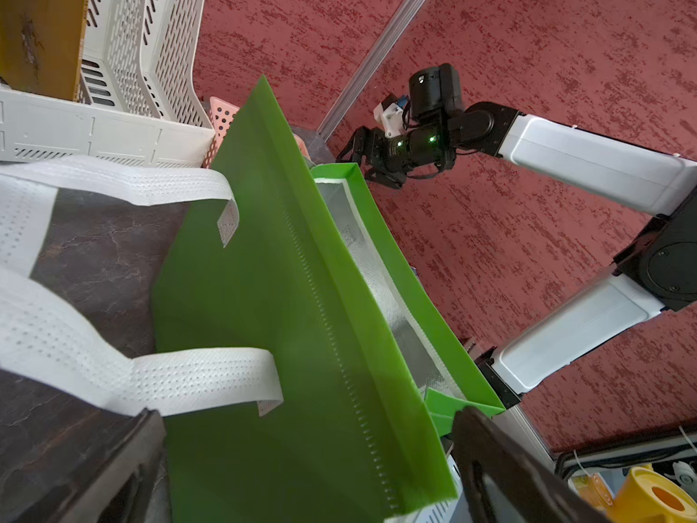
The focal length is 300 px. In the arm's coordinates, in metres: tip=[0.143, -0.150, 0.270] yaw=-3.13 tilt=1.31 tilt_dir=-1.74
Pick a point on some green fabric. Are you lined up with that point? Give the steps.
Green fabric: at (343, 456)
Spot straight below the gripper: (128, 517)
Gap right in the image ≈ 0.033 m
Gap up in the image ≈ 0.000 m
Image right, in the arm's axes = (cos(yaw), sin(yaw)) = (cos(-3.13), sin(-3.13)) = (-1.000, -0.012)
Image up, in the arm's axes = (-sin(yaw), cos(yaw)) = (0.012, -1.000)
Move = gap right * image right + gap up * image up = 0.033 * (-1.000, -0.012) + 0.000 * (0.012, -1.000) = (-0.033, 0.000) m
Goal = tip + move = (0.143, -0.150) + (-0.033, 0.000) = (0.110, -0.150) m
Distance to move = sqrt((-0.033)^2 + 0.000^2) = 0.033 m
Lined up (within 0.02 m)? 0.033 >= 0.02, so no
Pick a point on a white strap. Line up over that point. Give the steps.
White strap: at (43, 341)
Spot straight below the gripper: (128, 517)
Gap right in the image ≈ -0.078 m
Gap up in the image ≈ 0.016 m
Image right, in the arm's axes = (cos(yaw), sin(yaw)) = (cos(-3.13), sin(-3.13)) = (-1.000, -0.012)
Image up, in the arm's axes = (-sin(yaw), cos(yaw)) = (0.012, -1.000)
Move = gap right * image right + gap up * image up = -0.078 * (-1.000, -0.012) + 0.016 * (0.012, -1.000) = (0.078, -0.015) m
Goal = tip + move = (0.143, -0.150) + (0.078, -0.015) = (0.221, -0.165) m
Distance to move = sqrt(0.078^2 + (-0.015)^2) = 0.079 m
Lined up before moving (within 0.02 m)? 0.079 >= 0.02, so no
